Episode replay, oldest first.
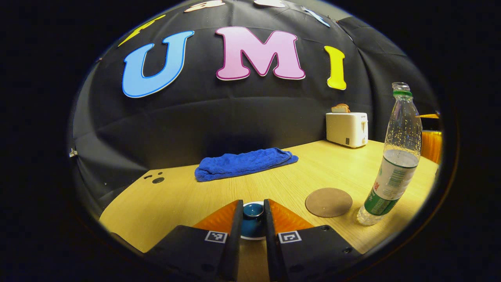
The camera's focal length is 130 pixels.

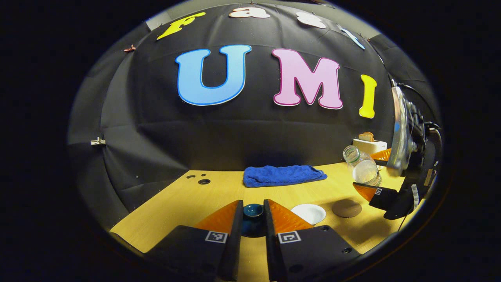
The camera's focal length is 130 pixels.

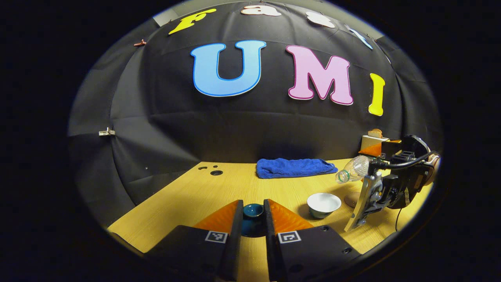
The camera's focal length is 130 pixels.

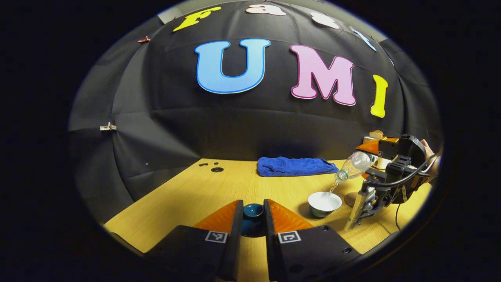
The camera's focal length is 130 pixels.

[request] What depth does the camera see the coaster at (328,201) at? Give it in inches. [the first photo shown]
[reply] 6.8in.
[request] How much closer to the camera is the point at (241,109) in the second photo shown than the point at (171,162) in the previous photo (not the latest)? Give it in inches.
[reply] 3.8in.
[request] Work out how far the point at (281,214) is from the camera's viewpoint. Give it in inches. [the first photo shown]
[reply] 4.0in.
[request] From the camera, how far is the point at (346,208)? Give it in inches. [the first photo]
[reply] 5.6in.
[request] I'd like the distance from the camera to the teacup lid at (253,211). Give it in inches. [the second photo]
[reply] 4.7in.
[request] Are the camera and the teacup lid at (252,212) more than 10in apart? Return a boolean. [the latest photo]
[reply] False
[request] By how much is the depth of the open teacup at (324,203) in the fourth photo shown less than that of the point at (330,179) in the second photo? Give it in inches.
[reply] 8.3in.
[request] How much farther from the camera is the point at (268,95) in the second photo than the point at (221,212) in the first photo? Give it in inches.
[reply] 13.8in.
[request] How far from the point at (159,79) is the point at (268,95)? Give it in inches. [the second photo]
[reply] 19.7in.
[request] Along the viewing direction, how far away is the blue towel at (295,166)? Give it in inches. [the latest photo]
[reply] 20.1in.
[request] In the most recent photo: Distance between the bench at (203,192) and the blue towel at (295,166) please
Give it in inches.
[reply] 15.1in.
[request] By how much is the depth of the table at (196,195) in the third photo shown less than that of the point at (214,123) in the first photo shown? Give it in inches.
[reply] 4.6in.
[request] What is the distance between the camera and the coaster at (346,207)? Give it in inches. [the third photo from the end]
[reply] 8.7in.
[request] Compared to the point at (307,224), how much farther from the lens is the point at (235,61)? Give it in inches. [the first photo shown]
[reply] 10.5in.
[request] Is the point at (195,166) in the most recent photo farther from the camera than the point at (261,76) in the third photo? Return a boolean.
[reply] True
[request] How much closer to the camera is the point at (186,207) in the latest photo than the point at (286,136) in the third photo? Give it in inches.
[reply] 12.0in.
